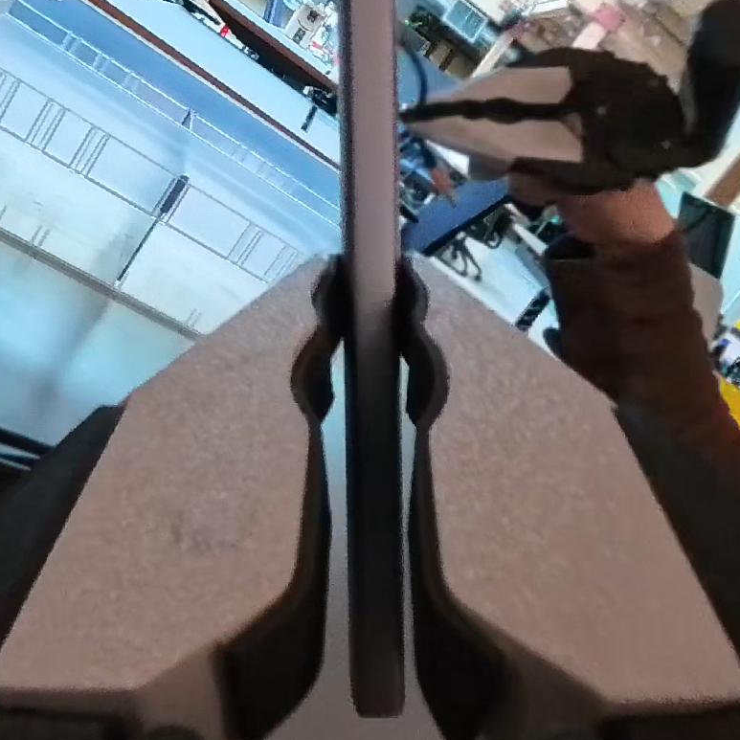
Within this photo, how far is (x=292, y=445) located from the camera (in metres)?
0.09

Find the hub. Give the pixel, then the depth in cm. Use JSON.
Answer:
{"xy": [369, 108], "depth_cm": 10.9}

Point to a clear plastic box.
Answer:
(52, 128)

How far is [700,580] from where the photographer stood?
7.5cm

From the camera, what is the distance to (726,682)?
2.62 inches

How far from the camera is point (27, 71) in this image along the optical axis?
14.22 inches

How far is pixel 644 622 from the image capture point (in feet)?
0.23
